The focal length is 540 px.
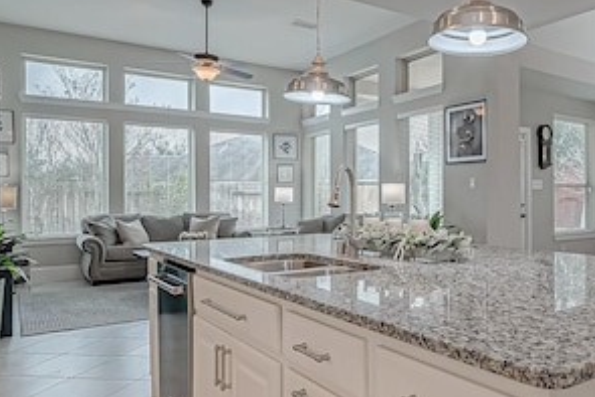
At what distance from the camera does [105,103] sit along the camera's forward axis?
8.63 metres

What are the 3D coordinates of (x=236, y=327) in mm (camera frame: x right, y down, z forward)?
(-200, 477, 2110)

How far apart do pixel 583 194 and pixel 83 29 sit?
7510mm

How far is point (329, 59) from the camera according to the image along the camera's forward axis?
8.76m

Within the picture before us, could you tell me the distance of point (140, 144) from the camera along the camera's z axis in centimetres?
895

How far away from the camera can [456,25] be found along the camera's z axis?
1.97m

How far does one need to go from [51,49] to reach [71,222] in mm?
2400

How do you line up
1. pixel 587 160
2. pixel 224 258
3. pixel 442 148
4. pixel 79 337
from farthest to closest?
pixel 587 160
pixel 442 148
pixel 79 337
pixel 224 258

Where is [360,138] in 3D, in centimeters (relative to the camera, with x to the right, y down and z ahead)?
(102, -94, 836)

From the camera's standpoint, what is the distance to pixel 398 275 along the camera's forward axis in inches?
75.3

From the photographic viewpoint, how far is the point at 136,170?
29.3 ft

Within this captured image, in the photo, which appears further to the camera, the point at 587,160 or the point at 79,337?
the point at 587,160

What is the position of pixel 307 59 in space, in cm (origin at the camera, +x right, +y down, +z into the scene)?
(24, -228, 904)

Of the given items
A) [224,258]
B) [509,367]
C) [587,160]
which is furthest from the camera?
[587,160]

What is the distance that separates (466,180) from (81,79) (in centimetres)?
576

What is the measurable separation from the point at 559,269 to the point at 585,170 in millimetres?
6732

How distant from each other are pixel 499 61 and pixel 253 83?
499 centimetres

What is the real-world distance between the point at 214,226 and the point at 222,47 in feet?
8.91

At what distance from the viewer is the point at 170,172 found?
9.16 metres

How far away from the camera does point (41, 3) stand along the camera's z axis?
7.08 m

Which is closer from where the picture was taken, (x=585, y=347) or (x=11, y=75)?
(x=585, y=347)

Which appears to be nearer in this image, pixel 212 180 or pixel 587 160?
pixel 587 160

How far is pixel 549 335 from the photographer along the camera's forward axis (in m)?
1.01
